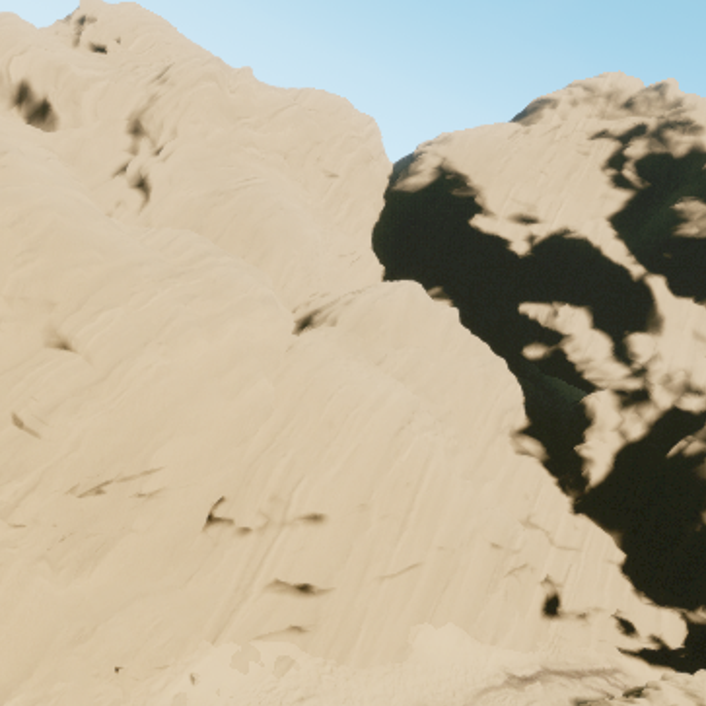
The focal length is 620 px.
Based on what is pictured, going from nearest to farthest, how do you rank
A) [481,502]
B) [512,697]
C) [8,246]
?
[8,246] → [512,697] → [481,502]

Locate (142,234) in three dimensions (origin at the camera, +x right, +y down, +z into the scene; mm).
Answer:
(-9676, -5750, 29793)

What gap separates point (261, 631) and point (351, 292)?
2111 cm

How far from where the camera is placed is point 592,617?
3551cm

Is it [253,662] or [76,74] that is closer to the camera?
[253,662]

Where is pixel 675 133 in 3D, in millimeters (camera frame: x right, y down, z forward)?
(25889, -17565, 45312)

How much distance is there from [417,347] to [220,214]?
13709mm

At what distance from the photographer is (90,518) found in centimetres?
2147

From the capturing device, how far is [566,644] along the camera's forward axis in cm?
3425

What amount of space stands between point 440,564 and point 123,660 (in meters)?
14.6

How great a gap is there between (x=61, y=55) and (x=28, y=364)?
26.1m

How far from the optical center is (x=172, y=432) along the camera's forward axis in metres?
22.7

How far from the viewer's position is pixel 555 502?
36.6m

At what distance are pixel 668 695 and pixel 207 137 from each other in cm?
3585

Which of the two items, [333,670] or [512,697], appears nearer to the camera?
[333,670]

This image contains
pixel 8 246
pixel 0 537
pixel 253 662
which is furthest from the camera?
pixel 253 662

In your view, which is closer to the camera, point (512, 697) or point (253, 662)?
point (253, 662)

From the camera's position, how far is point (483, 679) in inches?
1152

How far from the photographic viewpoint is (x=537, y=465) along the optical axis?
125ft

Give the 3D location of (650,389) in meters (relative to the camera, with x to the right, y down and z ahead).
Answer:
(17.78, 2.08, 36.08)

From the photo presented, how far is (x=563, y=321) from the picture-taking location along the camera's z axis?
41.6 metres

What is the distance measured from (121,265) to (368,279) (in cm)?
2720

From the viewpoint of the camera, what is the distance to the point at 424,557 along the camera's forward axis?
2939cm
